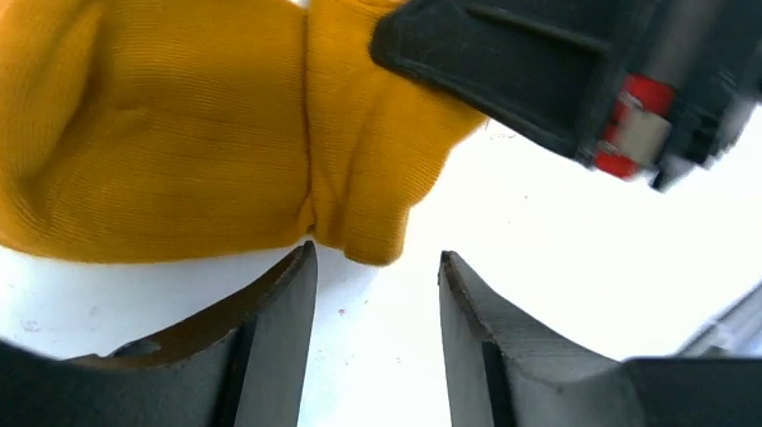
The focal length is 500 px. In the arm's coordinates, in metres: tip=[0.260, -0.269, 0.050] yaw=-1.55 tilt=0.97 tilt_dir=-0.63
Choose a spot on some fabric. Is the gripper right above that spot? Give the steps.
Fabric: pixel (183, 114)
Spot straight below the gripper: (349, 250)
Gap right in the image ≈ -0.044 m
Gap up in the image ≈ 0.043 m
Image right, in the arm's axes = (cos(yaw), sin(yaw)) = (cos(-1.55), sin(-1.55)) = (0.021, -1.000)
Image up, in the arm's axes = (-sin(yaw), cos(yaw)) = (1.000, 0.021)
Move = gap right · image right + gap up · image up = -0.044 · (0.021, -1.000) + 0.043 · (1.000, 0.021) = (0.042, 0.045) m
New position = tip + move = (0.260, -0.269) + (0.042, 0.045) = (0.302, -0.224) m
Distance to move = √(0.042² + 0.045²) = 0.062 m
Lined up (within 0.02 m)? 0.062 ≥ 0.02, so no
